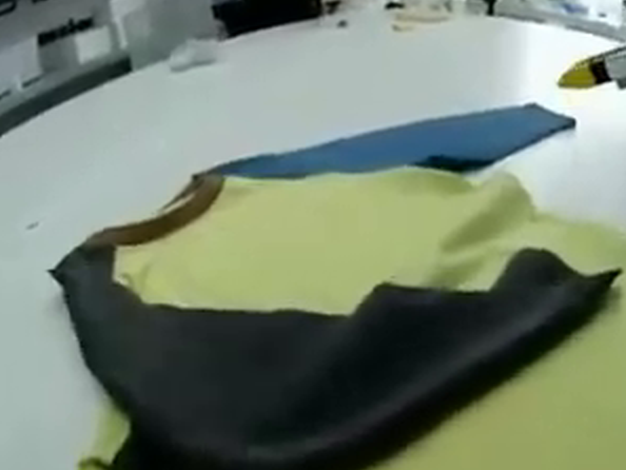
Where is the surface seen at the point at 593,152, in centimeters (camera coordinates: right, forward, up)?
(31.0, 42.9, 10.4)

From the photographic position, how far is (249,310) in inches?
10.07

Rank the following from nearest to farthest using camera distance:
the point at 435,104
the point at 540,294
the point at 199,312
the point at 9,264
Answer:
the point at 540,294
the point at 199,312
the point at 9,264
the point at 435,104

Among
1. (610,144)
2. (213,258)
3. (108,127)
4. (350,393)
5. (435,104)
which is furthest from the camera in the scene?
(108,127)

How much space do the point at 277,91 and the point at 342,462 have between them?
0.60 m

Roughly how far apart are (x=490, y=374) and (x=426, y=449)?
5.1cm

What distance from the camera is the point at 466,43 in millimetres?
999

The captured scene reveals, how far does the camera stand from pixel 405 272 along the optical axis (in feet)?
0.89

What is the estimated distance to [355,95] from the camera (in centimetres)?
61.3

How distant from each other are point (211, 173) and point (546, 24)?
3271mm

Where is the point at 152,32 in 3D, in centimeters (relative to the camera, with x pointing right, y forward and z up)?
(-78.6, 194.8, 101.0)

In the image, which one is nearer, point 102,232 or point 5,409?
point 5,409

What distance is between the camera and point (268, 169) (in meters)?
0.41

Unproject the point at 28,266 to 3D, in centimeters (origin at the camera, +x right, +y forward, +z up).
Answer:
(-25.1, 33.7, -1.8)

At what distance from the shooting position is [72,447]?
18.9 cm

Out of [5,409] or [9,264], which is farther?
[9,264]

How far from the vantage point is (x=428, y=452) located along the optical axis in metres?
0.17

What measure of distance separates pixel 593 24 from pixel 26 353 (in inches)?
141.97

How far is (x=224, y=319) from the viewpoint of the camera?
0.25 m

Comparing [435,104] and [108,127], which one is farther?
[108,127]

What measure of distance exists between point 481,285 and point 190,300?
7.02 inches

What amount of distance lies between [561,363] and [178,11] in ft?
7.55

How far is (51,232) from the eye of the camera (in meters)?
0.38
